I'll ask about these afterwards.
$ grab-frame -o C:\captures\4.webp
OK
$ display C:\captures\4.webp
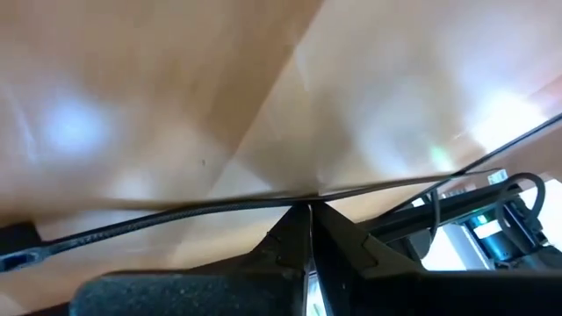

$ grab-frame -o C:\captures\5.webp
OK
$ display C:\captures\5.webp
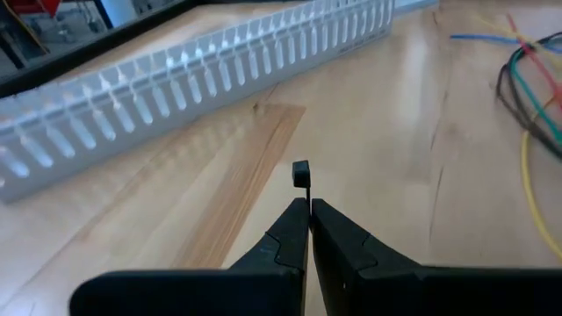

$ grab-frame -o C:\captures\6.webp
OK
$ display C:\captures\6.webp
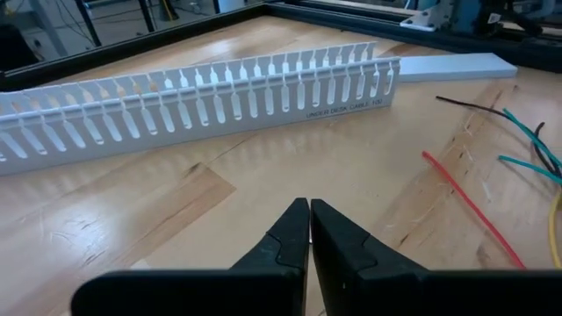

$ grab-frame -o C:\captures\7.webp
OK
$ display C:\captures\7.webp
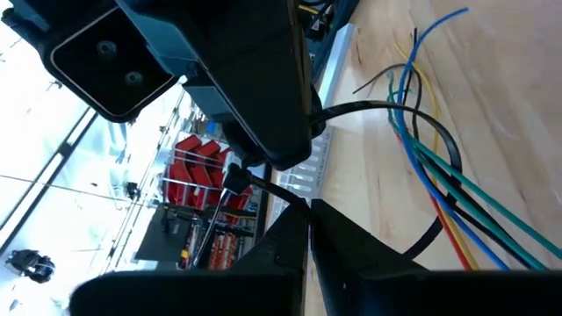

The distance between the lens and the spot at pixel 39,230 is 108.2 in.
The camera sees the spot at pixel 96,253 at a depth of 137.0 in.
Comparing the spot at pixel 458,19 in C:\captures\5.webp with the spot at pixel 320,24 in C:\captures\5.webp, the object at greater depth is the spot at pixel 458,19 in C:\captures\5.webp.
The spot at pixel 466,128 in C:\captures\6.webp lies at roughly 9.8 in from the camera.
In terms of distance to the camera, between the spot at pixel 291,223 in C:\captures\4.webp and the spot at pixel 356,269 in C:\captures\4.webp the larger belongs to the spot at pixel 291,223 in C:\captures\4.webp.
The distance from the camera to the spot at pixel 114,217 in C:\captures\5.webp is 6.9 in.
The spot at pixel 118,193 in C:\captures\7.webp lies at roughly 141.9 in from the camera.
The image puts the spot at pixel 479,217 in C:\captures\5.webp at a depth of 5.8 in.
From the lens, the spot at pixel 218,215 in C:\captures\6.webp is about 7.4 in away.
